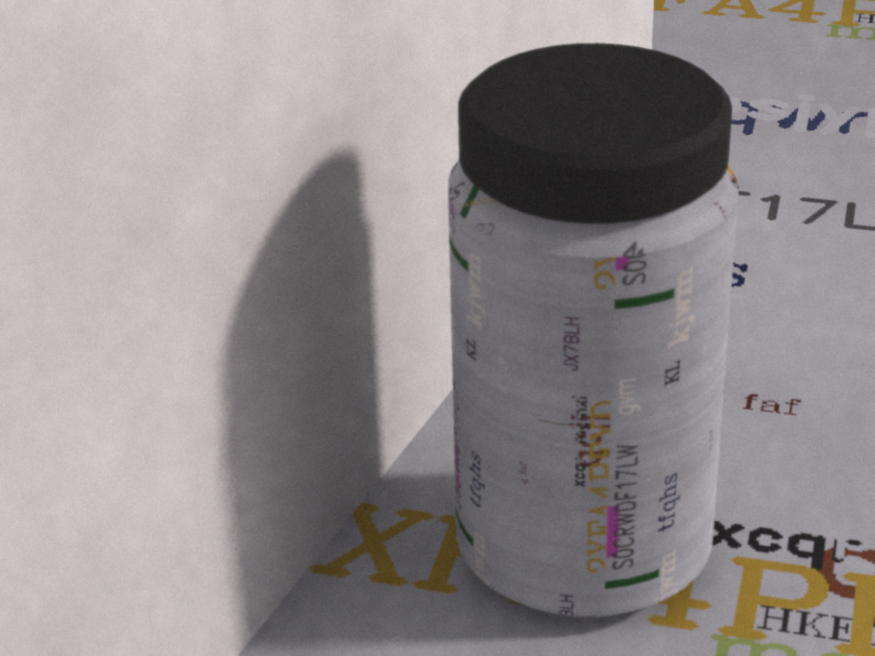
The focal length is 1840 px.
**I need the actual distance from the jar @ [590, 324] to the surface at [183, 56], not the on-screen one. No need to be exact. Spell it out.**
Ninety-six millimetres

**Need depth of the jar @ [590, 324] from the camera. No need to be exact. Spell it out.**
Three hundred sixty-seven millimetres

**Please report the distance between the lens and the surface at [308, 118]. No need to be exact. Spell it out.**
Three hundred eighty-five millimetres

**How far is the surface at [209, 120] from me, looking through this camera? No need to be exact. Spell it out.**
Three hundred forty-eight millimetres

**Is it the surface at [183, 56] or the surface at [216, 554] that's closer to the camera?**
The surface at [183, 56]

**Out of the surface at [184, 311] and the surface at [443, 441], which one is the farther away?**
The surface at [443, 441]

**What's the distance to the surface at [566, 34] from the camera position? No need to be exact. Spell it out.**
Five hundred fifteen millimetres

